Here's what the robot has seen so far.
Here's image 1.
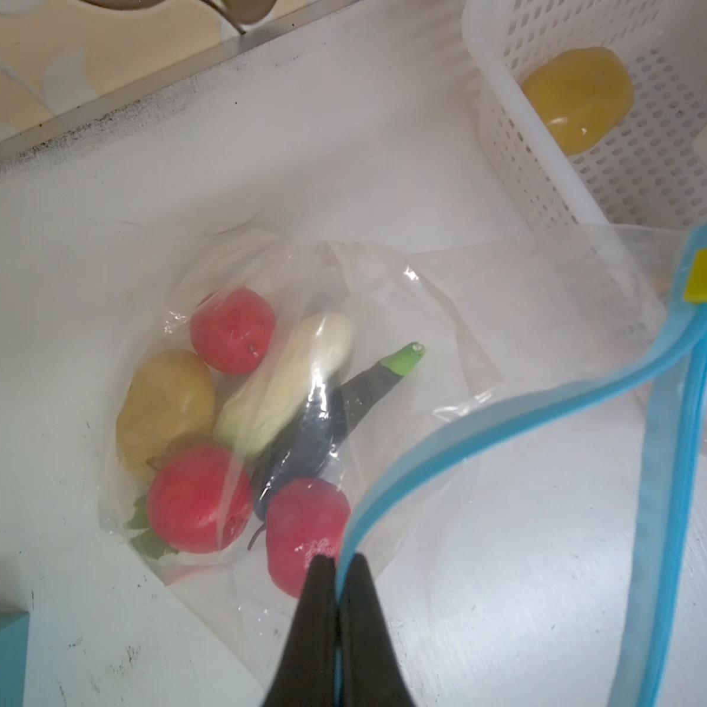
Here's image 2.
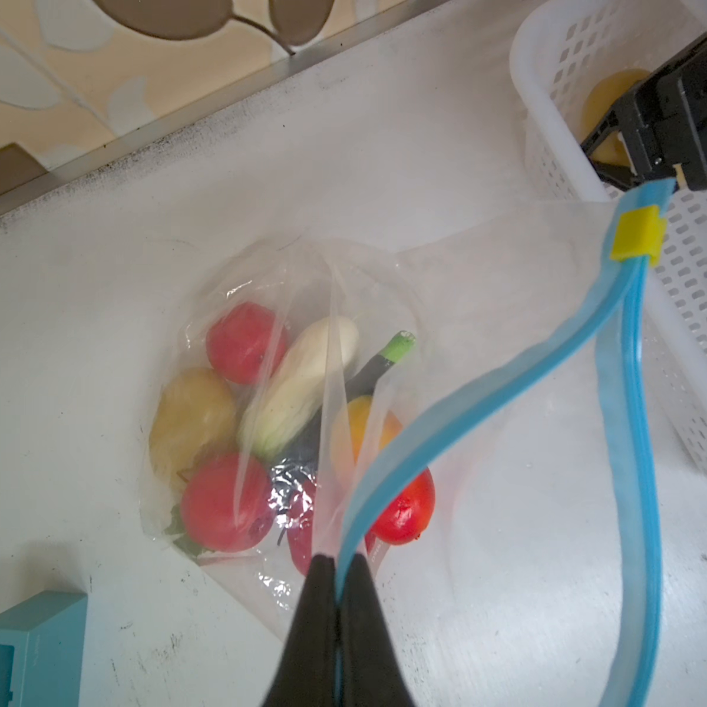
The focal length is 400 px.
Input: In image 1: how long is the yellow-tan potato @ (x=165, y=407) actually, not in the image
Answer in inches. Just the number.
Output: 3.1
